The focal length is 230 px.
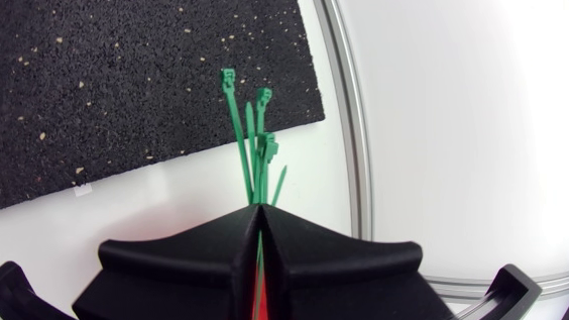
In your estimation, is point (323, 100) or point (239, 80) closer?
point (239, 80)

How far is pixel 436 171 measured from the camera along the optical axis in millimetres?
352

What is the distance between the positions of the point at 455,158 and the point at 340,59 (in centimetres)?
27.7

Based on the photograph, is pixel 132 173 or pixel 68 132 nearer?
pixel 68 132

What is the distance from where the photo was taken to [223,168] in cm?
21.7

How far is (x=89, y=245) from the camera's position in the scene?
0.117 m

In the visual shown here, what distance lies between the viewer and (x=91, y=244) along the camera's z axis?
0.391ft

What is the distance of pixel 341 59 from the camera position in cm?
37.3

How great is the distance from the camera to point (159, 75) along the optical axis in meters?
0.155

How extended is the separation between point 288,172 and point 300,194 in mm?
41

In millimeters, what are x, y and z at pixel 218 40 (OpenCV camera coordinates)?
(-63, -117, 196)

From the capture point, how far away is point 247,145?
0.744ft

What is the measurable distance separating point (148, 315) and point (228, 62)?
22.0 cm

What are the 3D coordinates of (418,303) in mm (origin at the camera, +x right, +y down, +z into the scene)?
(26, 27, 31)

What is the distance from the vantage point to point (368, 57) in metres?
0.380

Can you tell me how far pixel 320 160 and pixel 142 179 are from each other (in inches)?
10.09

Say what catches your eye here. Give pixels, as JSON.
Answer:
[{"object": "green cable tie", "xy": [243, 144]}]

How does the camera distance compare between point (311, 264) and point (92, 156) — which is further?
point (92, 156)
